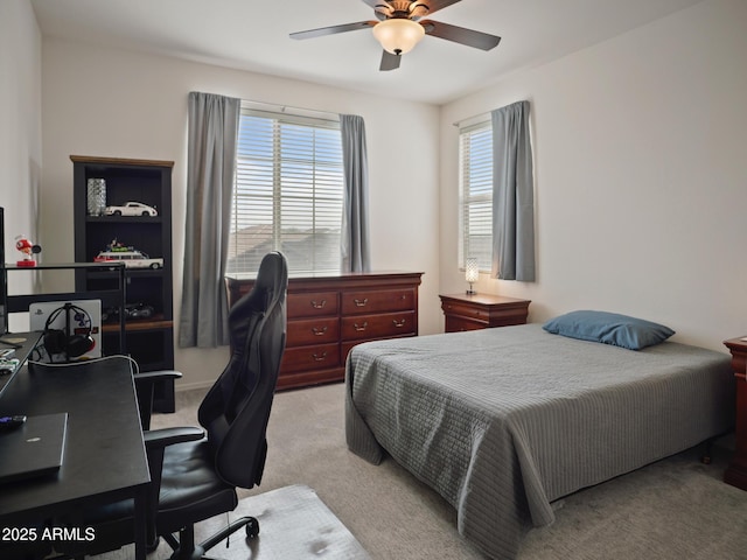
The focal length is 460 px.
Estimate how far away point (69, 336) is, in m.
2.012
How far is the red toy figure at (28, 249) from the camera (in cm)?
222.0
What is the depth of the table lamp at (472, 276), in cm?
453.1
